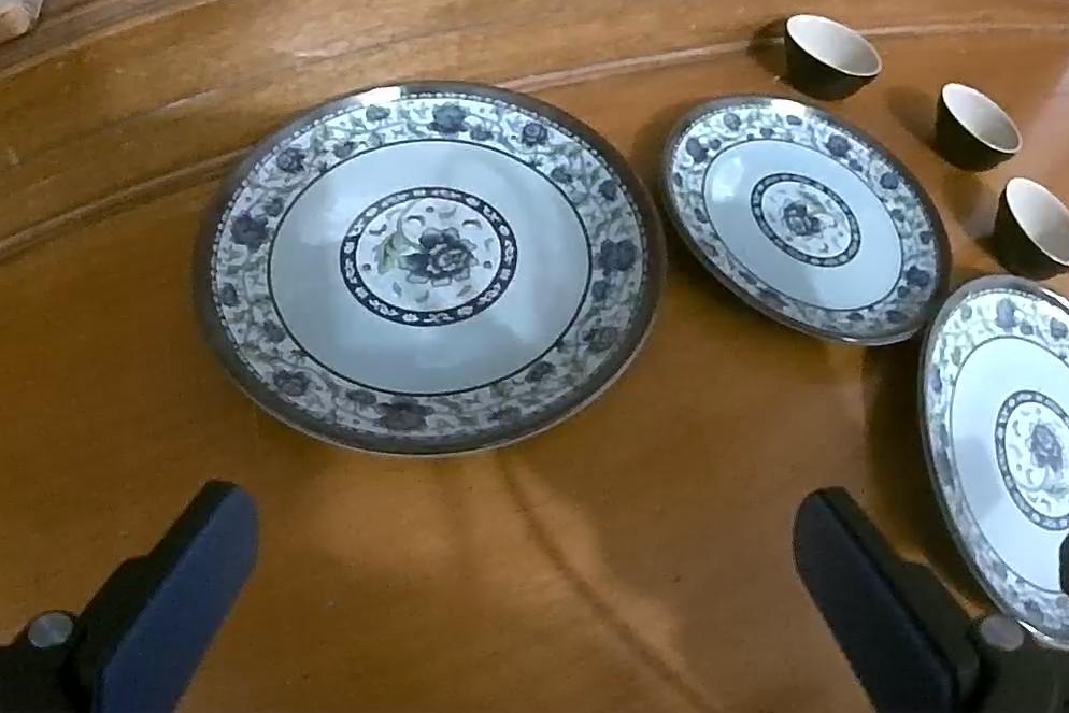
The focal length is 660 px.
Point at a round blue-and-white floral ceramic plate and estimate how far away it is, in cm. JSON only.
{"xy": [428, 268], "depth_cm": 24.5}
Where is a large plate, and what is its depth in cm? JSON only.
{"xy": [798, 210], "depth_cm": 28.3}
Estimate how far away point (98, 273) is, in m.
0.235
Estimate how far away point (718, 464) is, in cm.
21.4
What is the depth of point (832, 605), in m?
0.086
